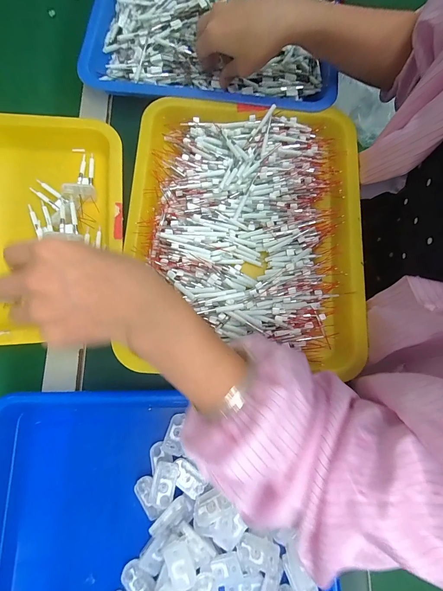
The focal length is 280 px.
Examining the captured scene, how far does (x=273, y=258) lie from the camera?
0.330 metres

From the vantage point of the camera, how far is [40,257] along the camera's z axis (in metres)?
0.184

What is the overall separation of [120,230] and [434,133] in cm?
30.3

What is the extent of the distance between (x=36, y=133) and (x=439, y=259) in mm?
438

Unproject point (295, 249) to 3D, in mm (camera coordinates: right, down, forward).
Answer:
(85, -53, 324)

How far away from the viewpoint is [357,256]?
0.312 m

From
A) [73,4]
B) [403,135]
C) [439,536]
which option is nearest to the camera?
[439,536]

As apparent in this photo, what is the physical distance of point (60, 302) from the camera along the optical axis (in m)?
0.180

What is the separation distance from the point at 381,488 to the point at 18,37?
0.947 m

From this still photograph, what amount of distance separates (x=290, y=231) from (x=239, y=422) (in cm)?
22.2

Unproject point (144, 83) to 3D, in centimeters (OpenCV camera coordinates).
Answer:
(-9.8, -27.1, 35.7)

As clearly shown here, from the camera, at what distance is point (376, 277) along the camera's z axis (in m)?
0.357

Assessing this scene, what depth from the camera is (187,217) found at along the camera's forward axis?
314 mm

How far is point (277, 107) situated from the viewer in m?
0.344

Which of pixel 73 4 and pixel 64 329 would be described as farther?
pixel 73 4

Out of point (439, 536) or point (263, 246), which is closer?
point (439, 536)

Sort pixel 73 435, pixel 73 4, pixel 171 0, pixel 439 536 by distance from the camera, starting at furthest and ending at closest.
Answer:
pixel 73 4, pixel 171 0, pixel 73 435, pixel 439 536

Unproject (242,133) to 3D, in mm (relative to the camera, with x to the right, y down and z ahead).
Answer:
(26, -207, 359)

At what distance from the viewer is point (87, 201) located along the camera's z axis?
343 millimetres

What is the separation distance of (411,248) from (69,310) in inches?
11.18

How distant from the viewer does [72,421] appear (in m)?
0.296

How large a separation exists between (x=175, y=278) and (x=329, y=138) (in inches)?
10.48
